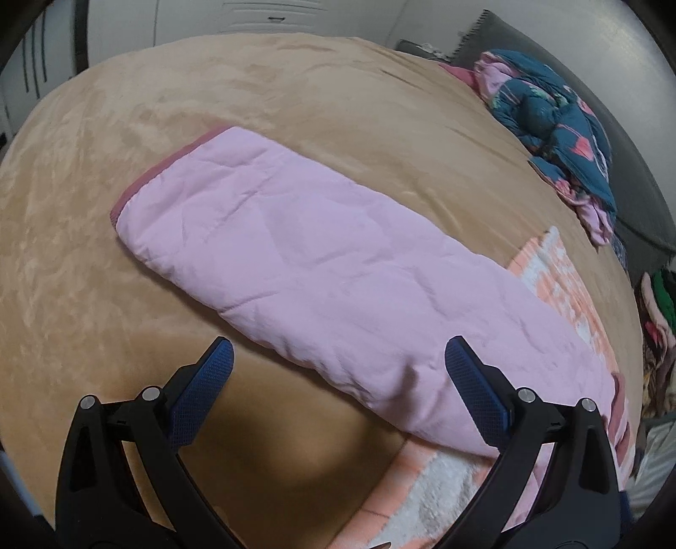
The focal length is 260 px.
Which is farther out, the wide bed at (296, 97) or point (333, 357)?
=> The wide bed at (296, 97) sits farther back.
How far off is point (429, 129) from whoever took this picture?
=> It's 40.2cm away.
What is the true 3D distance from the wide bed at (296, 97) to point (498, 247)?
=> My estimate is 34.1cm.
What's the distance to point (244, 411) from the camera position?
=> I'd say 12.2cm.
